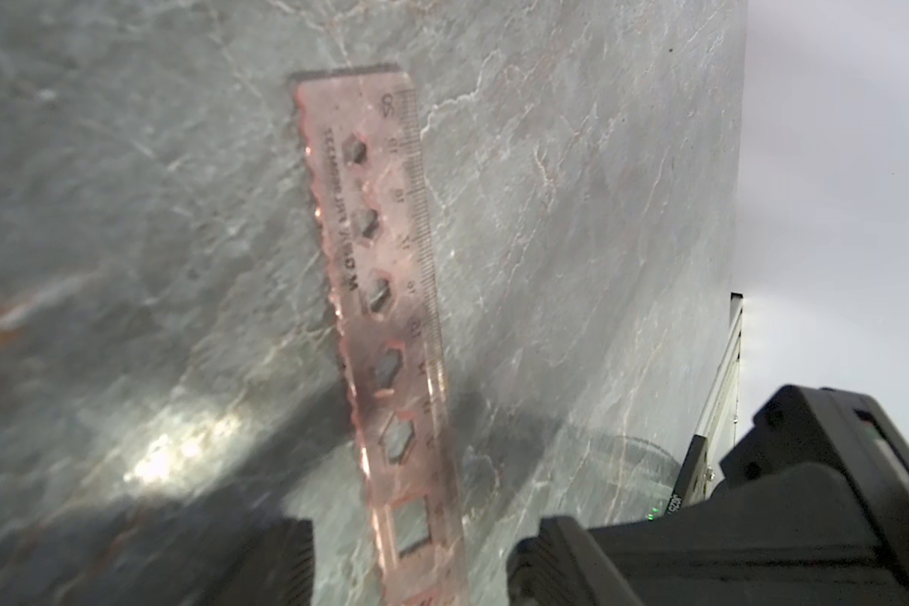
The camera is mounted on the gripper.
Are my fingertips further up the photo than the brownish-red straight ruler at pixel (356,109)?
No
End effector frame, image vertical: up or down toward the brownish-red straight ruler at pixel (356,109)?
Up
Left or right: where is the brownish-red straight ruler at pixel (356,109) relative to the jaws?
Left
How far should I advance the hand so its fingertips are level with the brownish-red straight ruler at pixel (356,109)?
About 3.8 centimetres
